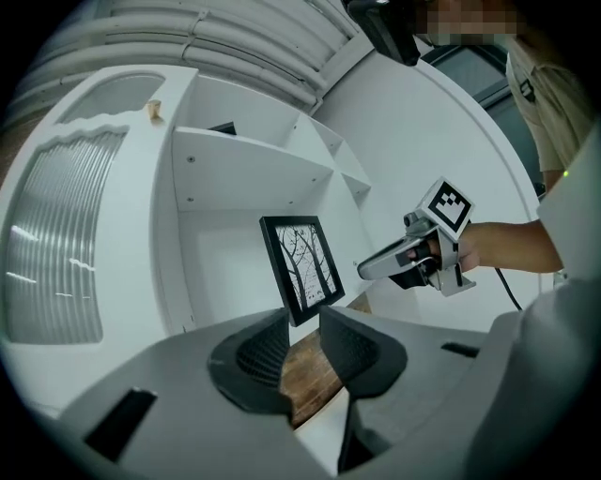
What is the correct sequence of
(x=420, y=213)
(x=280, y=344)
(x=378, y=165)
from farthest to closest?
(x=378, y=165) > (x=420, y=213) > (x=280, y=344)

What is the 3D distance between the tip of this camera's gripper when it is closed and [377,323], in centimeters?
5.6

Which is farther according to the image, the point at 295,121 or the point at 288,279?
the point at 295,121

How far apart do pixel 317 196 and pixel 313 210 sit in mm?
50

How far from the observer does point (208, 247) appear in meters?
0.33

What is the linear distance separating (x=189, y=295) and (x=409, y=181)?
105.3cm

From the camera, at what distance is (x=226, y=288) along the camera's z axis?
324 mm

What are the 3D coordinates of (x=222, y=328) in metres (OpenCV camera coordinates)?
(-0.046, 0.053, 0.068)

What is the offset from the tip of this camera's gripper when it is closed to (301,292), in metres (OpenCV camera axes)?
(-0.008, 0.021, 0.073)

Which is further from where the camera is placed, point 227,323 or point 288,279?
point 288,279

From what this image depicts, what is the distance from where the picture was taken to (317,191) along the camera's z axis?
0.44m

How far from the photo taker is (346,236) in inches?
15.55

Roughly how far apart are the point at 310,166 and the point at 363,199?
37.3cm

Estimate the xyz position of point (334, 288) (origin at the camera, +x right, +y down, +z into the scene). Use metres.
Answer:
(0.054, 0.082, 0.221)

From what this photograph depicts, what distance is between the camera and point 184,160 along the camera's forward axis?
0.19 metres

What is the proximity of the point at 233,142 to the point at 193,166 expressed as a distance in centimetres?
9.0

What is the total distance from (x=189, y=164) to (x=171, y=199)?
80 millimetres

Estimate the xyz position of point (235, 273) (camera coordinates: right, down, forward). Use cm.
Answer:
(-17.7, 9.4, 35.1)

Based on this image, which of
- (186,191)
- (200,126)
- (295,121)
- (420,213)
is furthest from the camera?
(295,121)

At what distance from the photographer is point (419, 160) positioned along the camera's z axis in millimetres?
597

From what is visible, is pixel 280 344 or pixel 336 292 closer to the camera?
pixel 280 344

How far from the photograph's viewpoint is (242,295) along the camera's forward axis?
0.34 meters

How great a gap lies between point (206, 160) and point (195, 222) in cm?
18.8

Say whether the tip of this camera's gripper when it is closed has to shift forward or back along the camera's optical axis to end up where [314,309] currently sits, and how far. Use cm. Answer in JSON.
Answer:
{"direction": "forward", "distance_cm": 7.4}

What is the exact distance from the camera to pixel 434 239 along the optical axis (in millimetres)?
150

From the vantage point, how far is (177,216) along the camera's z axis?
28.3 centimetres

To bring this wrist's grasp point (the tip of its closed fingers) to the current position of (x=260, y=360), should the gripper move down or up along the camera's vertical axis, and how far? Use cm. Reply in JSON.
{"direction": "down", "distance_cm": 2.2}
